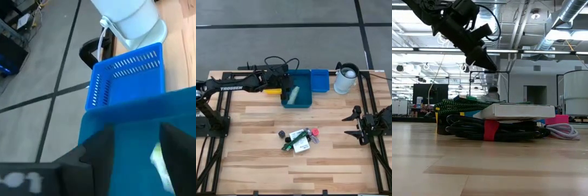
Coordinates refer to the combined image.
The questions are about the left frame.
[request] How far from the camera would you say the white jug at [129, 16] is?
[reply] 0.32m
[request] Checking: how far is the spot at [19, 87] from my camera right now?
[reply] 2.76m
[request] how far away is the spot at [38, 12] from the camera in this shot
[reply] 3.79m
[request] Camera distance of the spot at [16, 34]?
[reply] 3.43m
